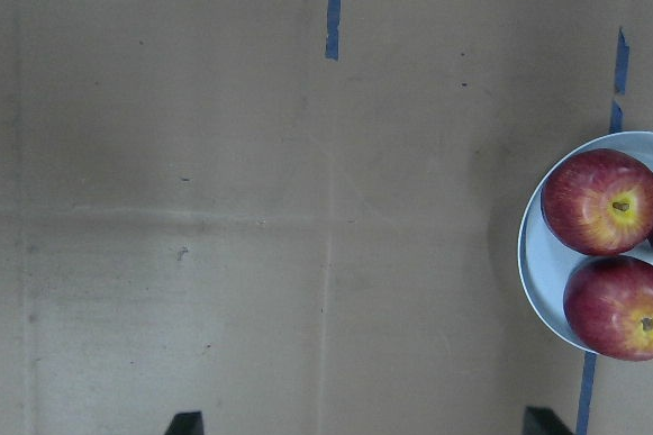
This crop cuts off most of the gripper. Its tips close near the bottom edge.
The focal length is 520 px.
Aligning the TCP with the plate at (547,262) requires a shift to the right.
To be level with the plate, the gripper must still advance 0.272 m.
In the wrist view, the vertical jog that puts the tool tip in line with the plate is 0.008 m up.
